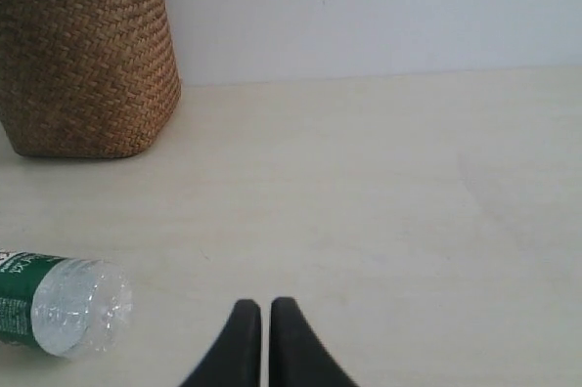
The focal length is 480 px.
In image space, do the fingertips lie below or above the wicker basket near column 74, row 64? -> Below
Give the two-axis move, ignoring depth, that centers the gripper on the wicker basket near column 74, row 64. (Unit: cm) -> Left 17.6 centimetres, then up 3.6 centimetres
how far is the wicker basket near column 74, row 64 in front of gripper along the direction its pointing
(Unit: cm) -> 37.3 centimetres
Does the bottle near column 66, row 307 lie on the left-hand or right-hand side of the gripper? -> Left
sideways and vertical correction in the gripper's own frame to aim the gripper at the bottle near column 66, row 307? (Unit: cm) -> Left 12.0 centimetres, then down 8.9 centimetres
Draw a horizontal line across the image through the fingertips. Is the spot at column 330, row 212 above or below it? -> Above
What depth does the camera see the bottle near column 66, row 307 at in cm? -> 29.4 centimetres
